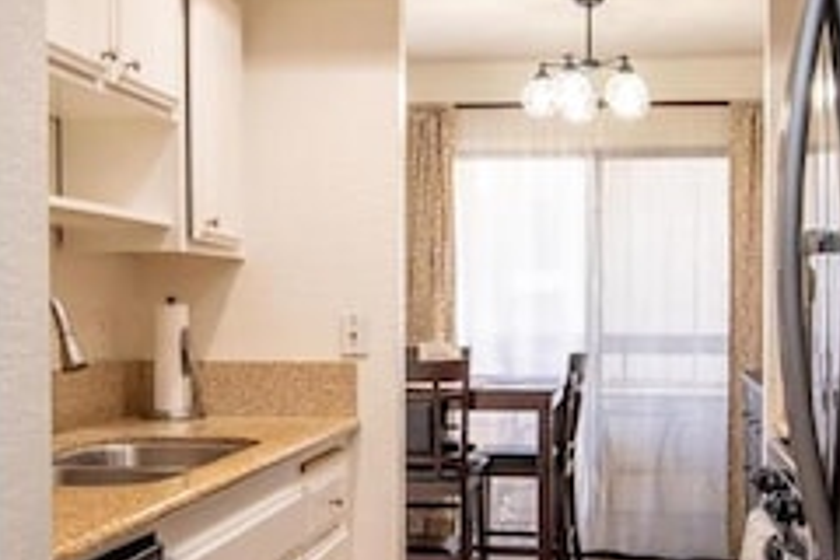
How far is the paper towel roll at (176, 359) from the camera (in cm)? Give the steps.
Edge pixels: (173, 297), (173, 420)
Physical size ≈ 32.3 cm
Apparent size = 420 - 297 = 123 px
Focal length ≈ 1570 px
Distance from the camera = focal length · physical size / apparent size = 1570 · 32.3 / 123 = 412.3 cm
